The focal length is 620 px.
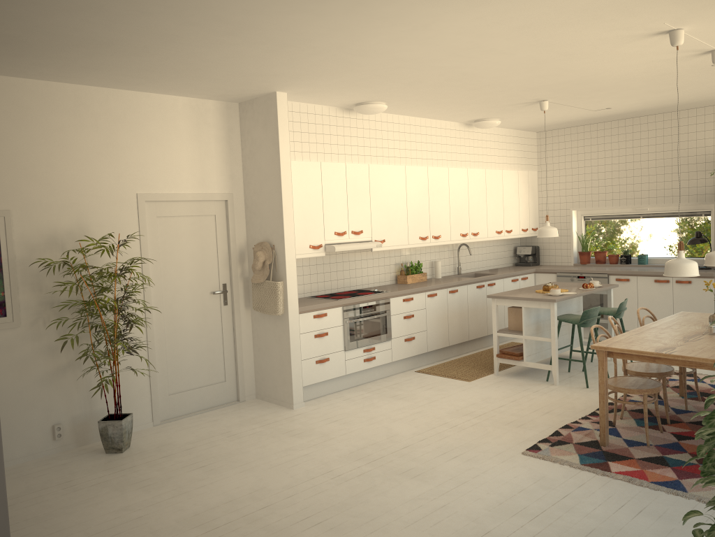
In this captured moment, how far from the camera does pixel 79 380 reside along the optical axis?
4993 millimetres

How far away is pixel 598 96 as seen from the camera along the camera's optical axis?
654 cm

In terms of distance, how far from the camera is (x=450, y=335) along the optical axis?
7.44 m

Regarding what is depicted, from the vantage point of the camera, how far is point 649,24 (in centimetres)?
406

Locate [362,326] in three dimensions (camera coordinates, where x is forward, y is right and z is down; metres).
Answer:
(6.40, 0.05, 0.65)

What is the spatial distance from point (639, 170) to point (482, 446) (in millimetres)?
5199

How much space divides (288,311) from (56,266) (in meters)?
1.95

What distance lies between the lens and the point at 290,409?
5.75 m

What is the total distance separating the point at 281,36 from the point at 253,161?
2062 millimetres

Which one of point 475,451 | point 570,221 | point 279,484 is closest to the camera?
point 279,484

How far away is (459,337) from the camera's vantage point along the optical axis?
24.8ft

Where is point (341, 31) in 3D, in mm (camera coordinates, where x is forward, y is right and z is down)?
(3902, -103, -1461)

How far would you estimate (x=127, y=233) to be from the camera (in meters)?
5.25

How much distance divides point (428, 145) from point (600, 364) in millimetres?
3827

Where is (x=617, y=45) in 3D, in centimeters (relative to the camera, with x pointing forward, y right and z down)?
(455, 191, -160)

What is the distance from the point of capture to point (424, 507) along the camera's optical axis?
3669 millimetres

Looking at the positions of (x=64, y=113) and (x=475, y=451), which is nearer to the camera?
(x=475, y=451)

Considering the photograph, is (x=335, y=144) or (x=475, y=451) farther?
(x=335, y=144)

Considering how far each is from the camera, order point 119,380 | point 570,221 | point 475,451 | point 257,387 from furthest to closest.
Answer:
point 570,221 > point 257,387 > point 119,380 > point 475,451

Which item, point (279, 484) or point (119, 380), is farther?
point (119, 380)

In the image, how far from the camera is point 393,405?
18.7 feet

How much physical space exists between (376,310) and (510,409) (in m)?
1.77

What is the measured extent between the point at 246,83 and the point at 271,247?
58.4 inches
